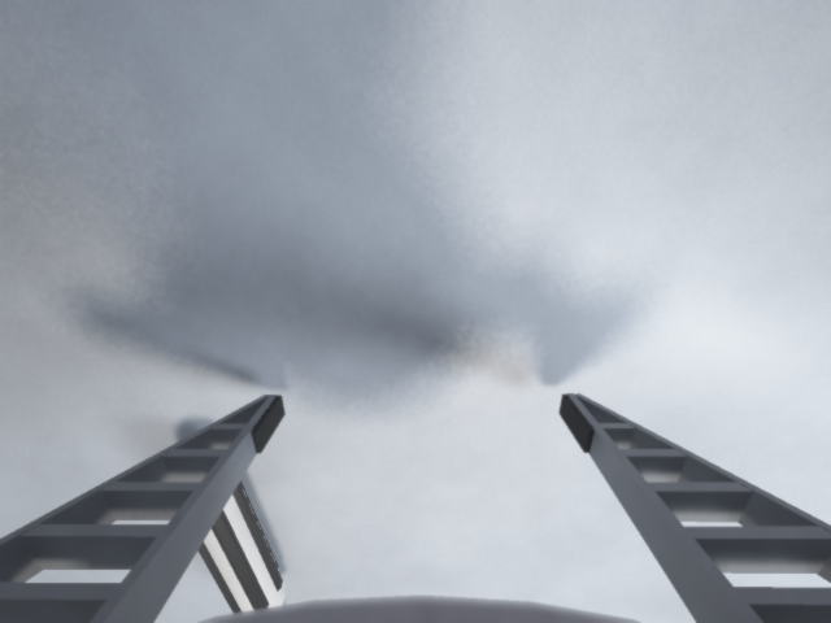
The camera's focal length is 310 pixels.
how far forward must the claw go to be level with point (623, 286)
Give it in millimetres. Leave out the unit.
8
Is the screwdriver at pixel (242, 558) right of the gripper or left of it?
left
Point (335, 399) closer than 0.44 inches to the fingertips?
no
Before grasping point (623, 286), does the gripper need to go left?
no
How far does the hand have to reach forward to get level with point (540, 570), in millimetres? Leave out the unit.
9
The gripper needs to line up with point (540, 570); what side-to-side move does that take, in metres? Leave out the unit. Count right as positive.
0.048
